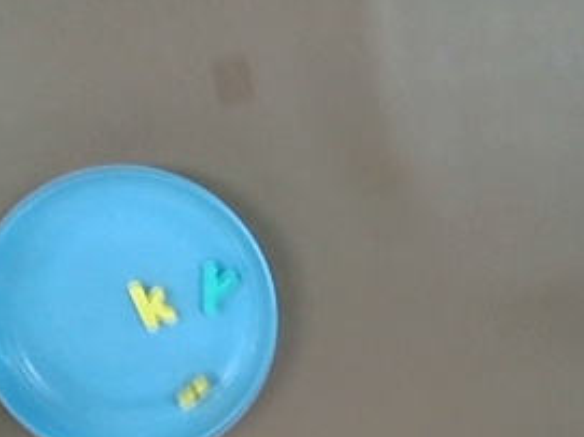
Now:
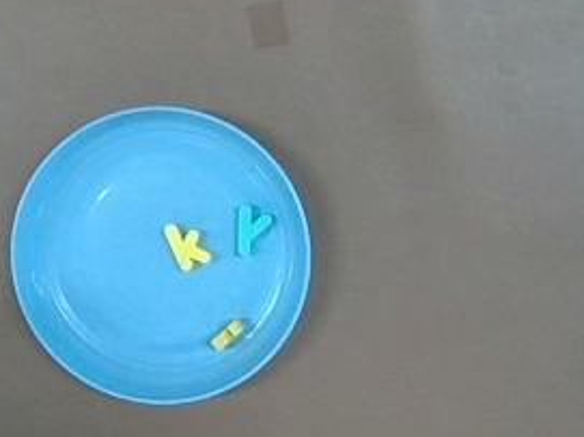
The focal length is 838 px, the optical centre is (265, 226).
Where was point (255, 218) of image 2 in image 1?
[220, 275]
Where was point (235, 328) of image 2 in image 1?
[201, 384]
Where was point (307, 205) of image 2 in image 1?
[272, 262]
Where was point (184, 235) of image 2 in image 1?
[148, 292]
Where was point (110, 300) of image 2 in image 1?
[75, 358]
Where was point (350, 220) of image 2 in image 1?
[315, 275]
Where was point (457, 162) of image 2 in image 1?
[422, 217]
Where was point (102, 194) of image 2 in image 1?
[64, 253]
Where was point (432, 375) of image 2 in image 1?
[396, 426]
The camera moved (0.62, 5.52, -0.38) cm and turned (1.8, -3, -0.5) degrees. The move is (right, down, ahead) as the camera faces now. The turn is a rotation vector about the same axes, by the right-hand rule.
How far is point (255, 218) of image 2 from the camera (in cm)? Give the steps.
In image 1: (220, 275)
Lens distortion: small
With the camera's turn undone = (220, 275) rotated by (-1.8, 3, 0.5) degrees = (263, 301)
Parallax in y = 301 - 218 = 83 px
Pixels from centre = 301 - 226 = 75 px
Depth = (focal length * move down - pixels from centre * move ahead) / parallax = (838 * 5.52 - 75 * (-0.38)) / 83 = (4625.76 - (-28.5)) / 83 = 4654.26 / 83 = 56.1 cm
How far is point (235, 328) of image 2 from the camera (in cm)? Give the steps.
In image 1: (201, 384)
Lens distortion: small
With the camera's turn undone = (201, 384) rotated by (-1.8, 3, 0.5) degrees = (243, 411)
Parallax in y = 411 - 328 = 83 px
Pixels from centre = 411 - 226 = 185 px
Depth = (focal length * move down - pixels from centre * move ahead) / parallax = (838 * 5.52 - 185 * (-0.38)) / 83 = (4625.76 - (-70.3)) / 83 = 4696.06 / 83 = 56.6 cm
